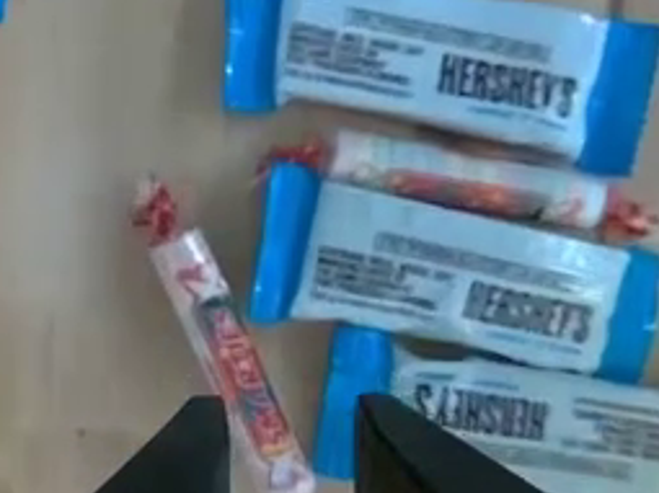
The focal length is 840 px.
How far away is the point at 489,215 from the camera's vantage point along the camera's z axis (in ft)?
0.619

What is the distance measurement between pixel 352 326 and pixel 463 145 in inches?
1.83

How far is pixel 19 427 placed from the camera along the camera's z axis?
0.175 meters

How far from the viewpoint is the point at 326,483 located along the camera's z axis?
0.613ft

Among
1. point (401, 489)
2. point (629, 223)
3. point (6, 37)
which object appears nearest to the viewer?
point (401, 489)

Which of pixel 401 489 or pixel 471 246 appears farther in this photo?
pixel 471 246

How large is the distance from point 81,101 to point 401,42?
0.069m

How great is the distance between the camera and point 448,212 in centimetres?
18.2

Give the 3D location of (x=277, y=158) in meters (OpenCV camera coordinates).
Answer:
(-0.012, -0.019, 0.182)

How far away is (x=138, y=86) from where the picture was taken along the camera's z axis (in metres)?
0.181

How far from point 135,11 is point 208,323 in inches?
2.73

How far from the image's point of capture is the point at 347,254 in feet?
0.587

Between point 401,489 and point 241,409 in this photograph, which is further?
point 241,409

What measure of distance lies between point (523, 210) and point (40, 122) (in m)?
0.106

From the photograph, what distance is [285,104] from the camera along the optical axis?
0.604ft

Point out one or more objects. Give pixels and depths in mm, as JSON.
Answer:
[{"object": "single stick", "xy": [236, 362], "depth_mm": 177}]

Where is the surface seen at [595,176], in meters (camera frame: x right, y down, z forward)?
(0.058, -0.015, 0.196)

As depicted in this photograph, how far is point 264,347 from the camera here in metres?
0.186
